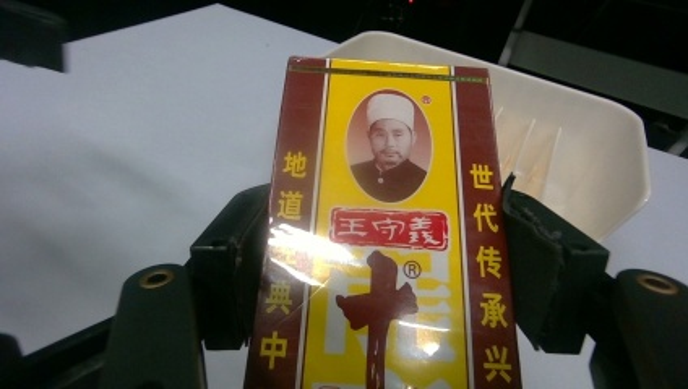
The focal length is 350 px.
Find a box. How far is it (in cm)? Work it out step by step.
Position in the image: (385, 308)
Endpoints: (270, 223), (502, 223)
Span in pixels = 502 - 270 = 232 px
Actual span: about 4.9 cm
Depth = focal length * actual span / span in pixels = 350 * 4.9 / 232 = 7.4 cm
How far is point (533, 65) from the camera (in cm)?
161.8
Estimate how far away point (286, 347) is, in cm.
6.6
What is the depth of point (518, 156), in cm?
27.0
